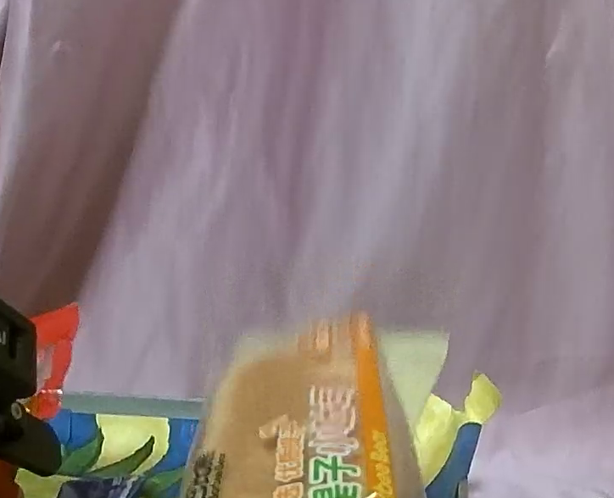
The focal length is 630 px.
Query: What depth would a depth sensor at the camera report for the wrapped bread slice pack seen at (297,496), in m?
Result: About 0.097 metres from the camera.
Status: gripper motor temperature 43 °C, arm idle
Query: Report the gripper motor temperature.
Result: 43 °C
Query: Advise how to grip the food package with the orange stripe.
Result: Gently, without crushing it
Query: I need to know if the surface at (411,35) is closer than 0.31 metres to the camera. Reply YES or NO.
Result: NO.
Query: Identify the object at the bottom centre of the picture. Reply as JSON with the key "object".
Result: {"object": "packaged food item"}
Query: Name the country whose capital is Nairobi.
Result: Kenya
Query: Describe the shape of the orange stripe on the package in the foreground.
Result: It is a long, narrow band.
